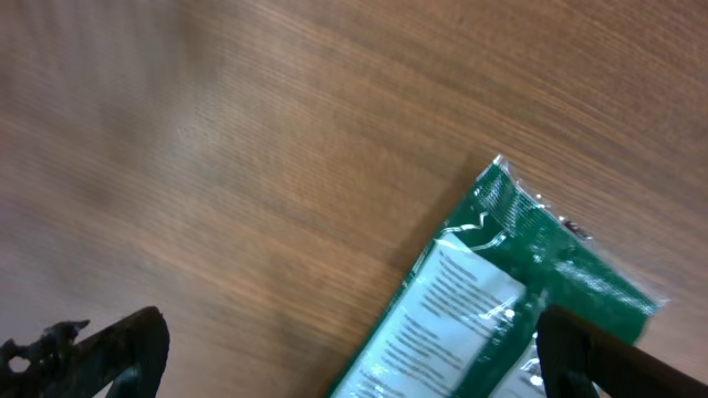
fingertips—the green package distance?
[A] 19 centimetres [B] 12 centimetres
[B]
